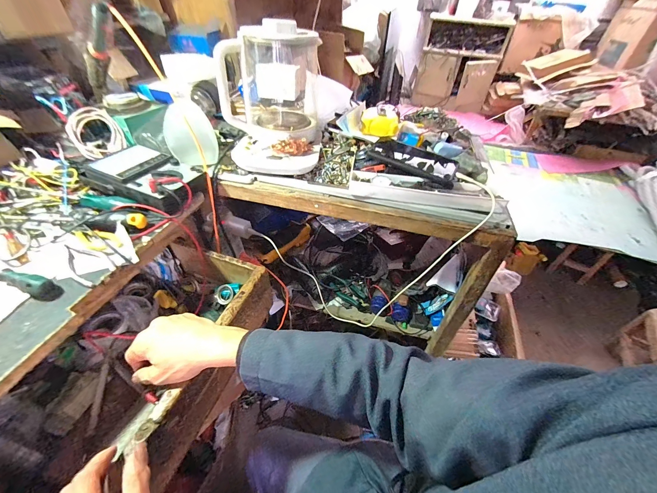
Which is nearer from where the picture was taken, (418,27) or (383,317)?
(383,317)

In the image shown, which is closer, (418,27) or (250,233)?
(250,233)

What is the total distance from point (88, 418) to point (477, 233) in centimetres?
63.6

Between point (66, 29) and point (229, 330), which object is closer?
point (229, 330)

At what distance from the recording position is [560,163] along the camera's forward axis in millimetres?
1797

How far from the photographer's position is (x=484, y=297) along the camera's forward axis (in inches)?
41.10

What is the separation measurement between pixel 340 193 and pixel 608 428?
16.73 inches

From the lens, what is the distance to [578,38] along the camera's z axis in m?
1.772

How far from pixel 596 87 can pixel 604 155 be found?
382 mm

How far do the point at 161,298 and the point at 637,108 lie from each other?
221.6cm

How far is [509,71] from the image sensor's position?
6.700 feet

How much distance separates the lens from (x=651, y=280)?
4.031ft

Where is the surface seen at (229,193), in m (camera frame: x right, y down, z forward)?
(-0.199, -0.106, 0.557)

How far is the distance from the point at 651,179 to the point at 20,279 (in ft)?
7.208

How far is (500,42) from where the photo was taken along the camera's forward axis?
1944 millimetres

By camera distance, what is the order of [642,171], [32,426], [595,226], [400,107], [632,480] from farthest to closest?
[400,107] → [642,171] → [595,226] → [32,426] → [632,480]

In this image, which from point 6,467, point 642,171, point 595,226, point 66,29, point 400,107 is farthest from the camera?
point 400,107

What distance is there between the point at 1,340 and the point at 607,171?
246.4cm

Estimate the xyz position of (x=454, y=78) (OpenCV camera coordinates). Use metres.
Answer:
(0.954, -1.274, 2.107)

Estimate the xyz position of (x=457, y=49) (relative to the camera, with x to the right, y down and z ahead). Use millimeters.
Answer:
(943, -1435, 2032)

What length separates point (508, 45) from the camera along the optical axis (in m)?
1.964

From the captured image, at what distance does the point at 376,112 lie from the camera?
1.875 ft

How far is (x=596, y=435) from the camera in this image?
149 millimetres
